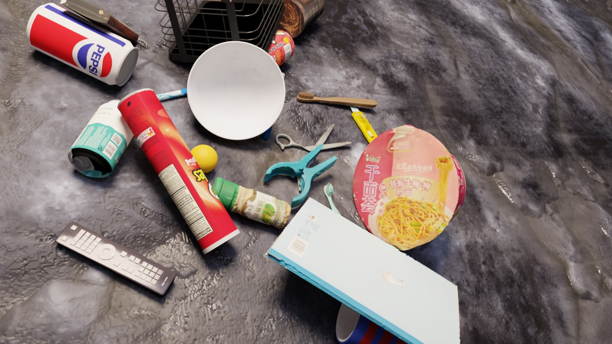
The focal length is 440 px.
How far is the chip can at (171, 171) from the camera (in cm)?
55.4
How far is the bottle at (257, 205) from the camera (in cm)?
60.7
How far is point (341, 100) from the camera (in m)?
0.82
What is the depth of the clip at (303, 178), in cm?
66.9
